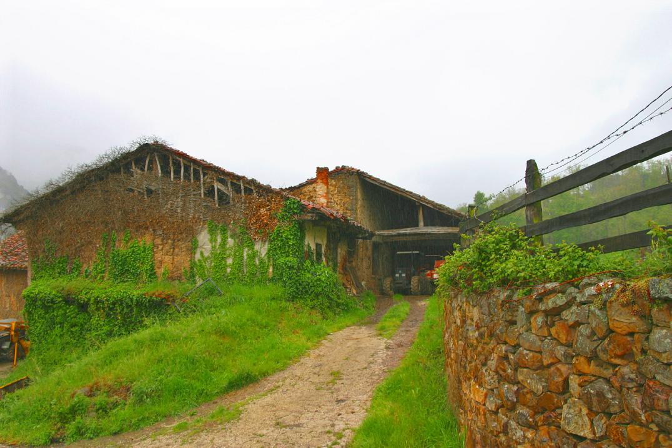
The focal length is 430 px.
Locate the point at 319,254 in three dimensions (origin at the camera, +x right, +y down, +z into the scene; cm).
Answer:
(-59, 109, 1543)

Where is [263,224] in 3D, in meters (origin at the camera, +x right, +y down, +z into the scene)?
(-2.34, 0.00, 13.93)

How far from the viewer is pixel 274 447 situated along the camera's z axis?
18.8 feet

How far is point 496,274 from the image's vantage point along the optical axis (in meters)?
4.24

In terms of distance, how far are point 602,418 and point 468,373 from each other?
7.10 ft

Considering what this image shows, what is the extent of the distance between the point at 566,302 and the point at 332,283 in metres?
10.7

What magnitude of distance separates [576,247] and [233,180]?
12612 millimetres

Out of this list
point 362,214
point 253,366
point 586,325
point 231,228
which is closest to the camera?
point 586,325

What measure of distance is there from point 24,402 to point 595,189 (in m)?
61.2

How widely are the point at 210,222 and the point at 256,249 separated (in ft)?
6.69

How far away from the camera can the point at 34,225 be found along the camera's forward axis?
55.1ft

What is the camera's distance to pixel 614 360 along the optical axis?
2775 millimetres

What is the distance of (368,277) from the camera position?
20.1 metres

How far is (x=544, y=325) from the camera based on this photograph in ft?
11.4

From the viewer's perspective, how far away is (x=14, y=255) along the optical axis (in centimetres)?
1912

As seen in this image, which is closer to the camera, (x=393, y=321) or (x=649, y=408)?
(x=649, y=408)

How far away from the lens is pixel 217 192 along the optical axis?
14961 mm

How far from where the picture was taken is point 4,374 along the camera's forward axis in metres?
14.0

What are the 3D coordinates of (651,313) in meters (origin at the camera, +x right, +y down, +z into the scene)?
(1.86, 0.53, 2.55)

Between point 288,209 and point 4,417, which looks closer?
point 4,417

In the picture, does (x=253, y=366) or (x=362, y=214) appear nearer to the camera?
(x=253, y=366)

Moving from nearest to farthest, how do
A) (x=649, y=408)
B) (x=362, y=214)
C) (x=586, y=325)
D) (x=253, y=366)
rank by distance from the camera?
(x=649, y=408) < (x=586, y=325) < (x=253, y=366) < (x=362, y=214)

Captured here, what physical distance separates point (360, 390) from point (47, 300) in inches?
461
